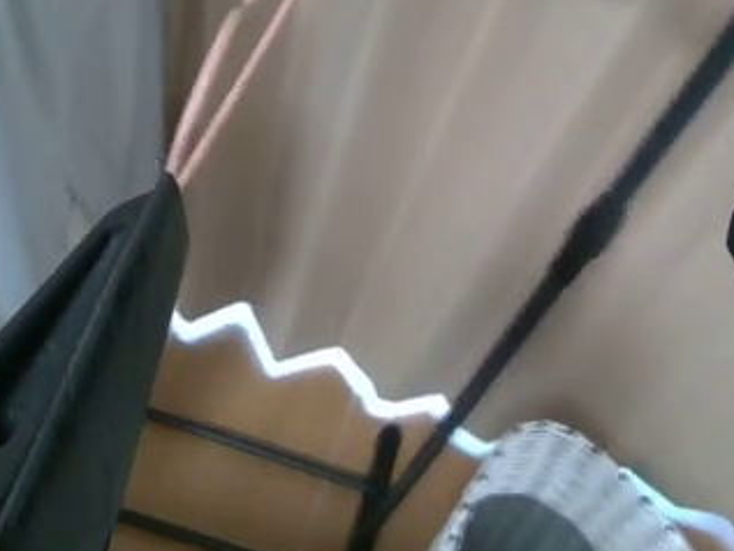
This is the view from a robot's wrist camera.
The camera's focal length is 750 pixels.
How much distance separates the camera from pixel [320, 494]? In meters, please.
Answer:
1.190 meters
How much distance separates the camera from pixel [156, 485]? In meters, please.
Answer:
1.142 meters
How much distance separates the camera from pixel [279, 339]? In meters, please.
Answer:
1.315 meters
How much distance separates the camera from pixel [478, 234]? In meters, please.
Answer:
1.056 meters
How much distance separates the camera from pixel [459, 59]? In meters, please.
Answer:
0.830 meters
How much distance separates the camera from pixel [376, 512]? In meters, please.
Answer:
1.164 meters
